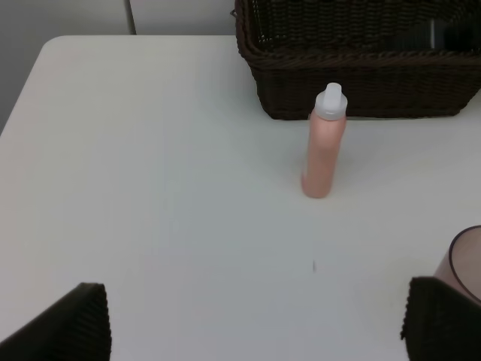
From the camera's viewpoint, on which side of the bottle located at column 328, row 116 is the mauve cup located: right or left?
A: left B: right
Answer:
B
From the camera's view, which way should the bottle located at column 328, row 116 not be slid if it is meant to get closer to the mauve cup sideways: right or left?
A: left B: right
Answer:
A
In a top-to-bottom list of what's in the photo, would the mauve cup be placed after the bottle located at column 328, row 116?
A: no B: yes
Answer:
B
